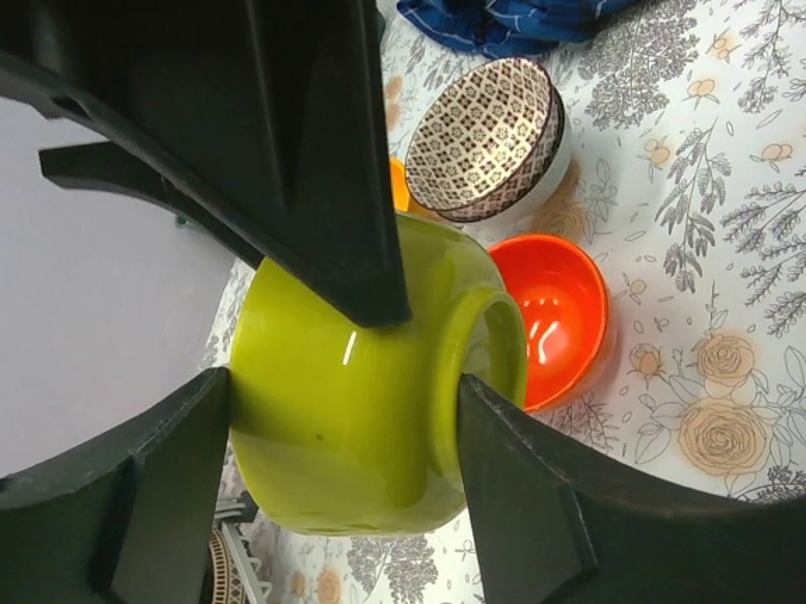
Set the gripper width for the patterned bowl @ (487,138): how wide is it? Roughly is fine. Don't use digits. eleven centimetres
Range to the patterned bowl @ (487,138)? Roughly is fine. Don't use digits. forty-two centimetres
